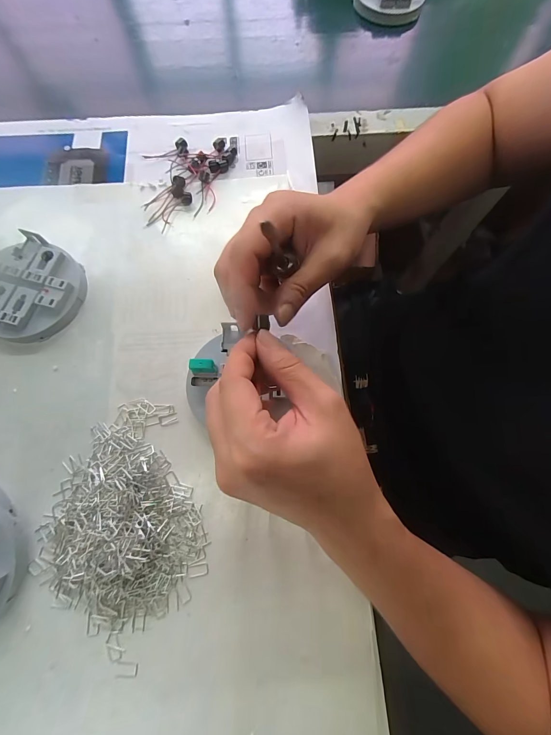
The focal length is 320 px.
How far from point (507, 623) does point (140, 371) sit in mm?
344

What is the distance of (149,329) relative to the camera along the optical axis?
0.313 metres

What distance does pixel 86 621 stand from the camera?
0.248 m

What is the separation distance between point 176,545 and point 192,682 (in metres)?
0.092

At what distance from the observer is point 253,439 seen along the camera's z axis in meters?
0.156

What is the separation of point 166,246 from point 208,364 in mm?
158

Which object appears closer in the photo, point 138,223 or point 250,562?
point 250,562

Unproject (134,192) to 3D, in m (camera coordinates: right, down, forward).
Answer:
(-0.160, -0.200, 0.352)

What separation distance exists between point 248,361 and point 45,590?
0.819 ft

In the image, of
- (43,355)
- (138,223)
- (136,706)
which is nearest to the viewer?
(136,706)

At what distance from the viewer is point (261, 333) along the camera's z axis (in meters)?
0.201

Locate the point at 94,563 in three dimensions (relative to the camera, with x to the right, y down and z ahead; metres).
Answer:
(-0.132, 0.141, 0.236)

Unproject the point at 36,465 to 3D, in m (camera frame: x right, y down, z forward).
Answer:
(-0.208, 0.084, 0.279)

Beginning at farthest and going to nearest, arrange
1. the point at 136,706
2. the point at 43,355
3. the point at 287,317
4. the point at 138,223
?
the point at 138,223, the point at 43,355, the point at 136,706, the point at 287,317

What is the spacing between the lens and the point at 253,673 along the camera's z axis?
0.244 metres

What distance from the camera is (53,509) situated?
0.269 meters

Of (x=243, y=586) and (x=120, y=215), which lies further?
(x=120, y=215)

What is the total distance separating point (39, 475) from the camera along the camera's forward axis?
27.7 cm

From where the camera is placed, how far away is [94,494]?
0.264 m

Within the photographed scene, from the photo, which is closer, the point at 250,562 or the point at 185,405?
the point at 250,562

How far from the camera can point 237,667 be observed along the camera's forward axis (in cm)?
24.4

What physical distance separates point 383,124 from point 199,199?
25.3 cm

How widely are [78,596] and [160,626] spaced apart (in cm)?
6.8
